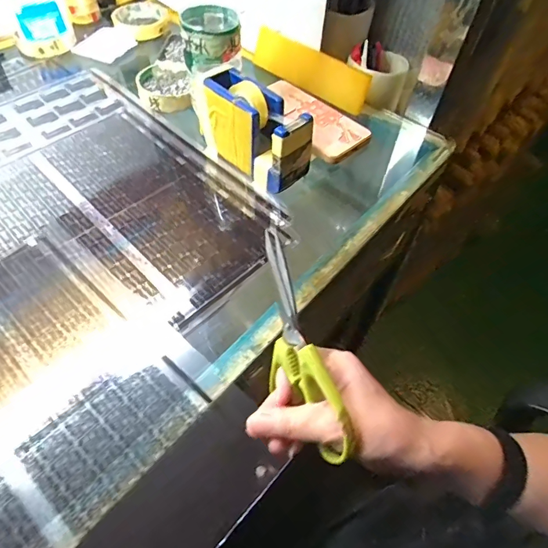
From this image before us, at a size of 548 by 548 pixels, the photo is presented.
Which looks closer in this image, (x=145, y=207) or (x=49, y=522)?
(x=49, y=522)

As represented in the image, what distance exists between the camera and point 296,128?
0.380 meters

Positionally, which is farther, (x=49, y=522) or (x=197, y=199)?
(x=197, y=199)

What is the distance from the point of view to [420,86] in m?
0.530

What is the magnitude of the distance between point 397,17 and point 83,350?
56.9cm

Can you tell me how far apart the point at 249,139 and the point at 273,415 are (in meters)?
0.272

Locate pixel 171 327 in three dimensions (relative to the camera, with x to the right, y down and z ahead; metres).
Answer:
(-0.085, 0.044, 0.338)

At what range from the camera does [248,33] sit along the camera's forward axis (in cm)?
61.7

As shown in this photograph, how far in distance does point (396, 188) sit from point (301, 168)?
12.7 centimetres

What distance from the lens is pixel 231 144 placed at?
0.446 metres

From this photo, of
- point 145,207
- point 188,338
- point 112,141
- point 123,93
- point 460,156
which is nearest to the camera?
point 188,338

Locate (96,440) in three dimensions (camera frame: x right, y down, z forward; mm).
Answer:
(-126, 118, 287)

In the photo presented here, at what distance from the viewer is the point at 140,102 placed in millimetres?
532

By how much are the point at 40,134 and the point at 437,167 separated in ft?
1.568

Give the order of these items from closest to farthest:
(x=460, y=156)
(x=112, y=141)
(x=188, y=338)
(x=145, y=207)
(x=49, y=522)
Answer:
(x=49, y=522) → (x=188, y=338) → (x=145, y=207) → (x=112, y=141) → (x=460, y=156)

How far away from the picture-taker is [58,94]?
534mm

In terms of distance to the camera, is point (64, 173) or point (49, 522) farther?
point (64, 173)

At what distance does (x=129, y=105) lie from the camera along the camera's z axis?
0.519 m

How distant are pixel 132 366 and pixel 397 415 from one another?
0.660 ft

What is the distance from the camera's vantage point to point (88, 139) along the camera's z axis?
47.8 centimetres

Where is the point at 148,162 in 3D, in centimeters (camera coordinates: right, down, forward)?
(-14.2, -12.7, 46.0)

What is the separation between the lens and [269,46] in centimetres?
57.2

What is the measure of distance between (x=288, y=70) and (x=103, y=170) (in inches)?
11.75
